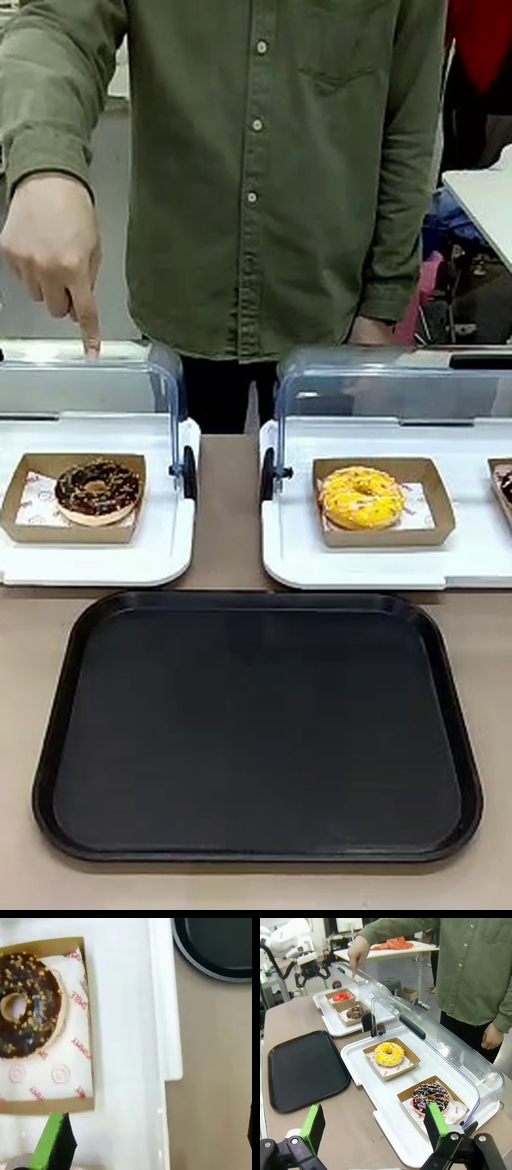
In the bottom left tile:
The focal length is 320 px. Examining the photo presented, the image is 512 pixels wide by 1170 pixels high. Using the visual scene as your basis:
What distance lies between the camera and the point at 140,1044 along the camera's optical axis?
28.2cm

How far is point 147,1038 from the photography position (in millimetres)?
280

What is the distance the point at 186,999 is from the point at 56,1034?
11.9 centimetres

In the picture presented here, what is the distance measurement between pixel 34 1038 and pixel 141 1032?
92mm

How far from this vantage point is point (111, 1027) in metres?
0.286

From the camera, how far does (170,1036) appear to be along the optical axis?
254mm

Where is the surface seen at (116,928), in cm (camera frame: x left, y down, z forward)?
(0.9, -10.5, 28.1)

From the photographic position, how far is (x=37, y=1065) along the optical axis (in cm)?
29.8

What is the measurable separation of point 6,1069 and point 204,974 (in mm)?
208

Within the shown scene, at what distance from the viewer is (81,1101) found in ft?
0.909

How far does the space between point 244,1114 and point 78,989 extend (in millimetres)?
188

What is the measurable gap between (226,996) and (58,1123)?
200 mm

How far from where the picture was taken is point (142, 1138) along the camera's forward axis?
284 millimetres

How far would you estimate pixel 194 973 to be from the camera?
27.8 cm

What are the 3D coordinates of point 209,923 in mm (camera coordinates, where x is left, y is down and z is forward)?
(-75, -109, 270)

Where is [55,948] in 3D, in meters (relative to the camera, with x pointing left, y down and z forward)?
(0.064, -0.085, 0.274)

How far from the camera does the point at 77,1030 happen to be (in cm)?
29.1

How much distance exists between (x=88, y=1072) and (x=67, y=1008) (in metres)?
0.061
